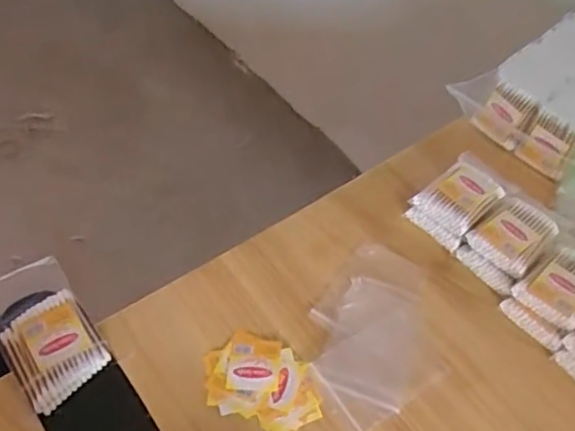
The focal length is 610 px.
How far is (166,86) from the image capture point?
1.368 m

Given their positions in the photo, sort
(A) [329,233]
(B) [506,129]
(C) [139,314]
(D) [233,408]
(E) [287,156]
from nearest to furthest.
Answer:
(D) [233,408], (C) [139,314], (A) [329,233], (B) [506,129], (E) [287,156]

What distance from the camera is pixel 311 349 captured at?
487 millimetres

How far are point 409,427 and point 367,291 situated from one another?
0.388ft

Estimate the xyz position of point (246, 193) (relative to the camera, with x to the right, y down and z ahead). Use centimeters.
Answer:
(-8.9, -4.8, 131.8)

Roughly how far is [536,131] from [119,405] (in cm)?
46.2

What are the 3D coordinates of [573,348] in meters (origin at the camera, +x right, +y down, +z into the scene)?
(0.228, 0.106, 0.473)

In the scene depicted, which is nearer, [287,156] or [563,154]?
[563,154]

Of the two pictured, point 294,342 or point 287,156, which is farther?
point 287,156

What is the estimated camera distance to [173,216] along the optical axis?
1274mm

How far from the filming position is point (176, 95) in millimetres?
1364

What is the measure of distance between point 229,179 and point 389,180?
2.436ft

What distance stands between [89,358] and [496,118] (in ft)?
1.498

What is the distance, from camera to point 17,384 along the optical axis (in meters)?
0.456

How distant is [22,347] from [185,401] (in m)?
0.129

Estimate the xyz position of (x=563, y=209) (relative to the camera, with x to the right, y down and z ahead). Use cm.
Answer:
(27.2, -0.6, 58.4)

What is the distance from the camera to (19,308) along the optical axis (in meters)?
0.490

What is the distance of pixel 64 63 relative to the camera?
1351mm

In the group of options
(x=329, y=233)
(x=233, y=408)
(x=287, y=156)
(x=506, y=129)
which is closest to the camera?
(x=233, y=408)

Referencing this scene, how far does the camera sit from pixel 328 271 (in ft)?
1.750

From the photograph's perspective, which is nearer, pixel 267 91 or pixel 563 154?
pixel 563 154

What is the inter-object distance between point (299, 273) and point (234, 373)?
0.109m

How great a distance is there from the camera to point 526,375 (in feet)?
1.585
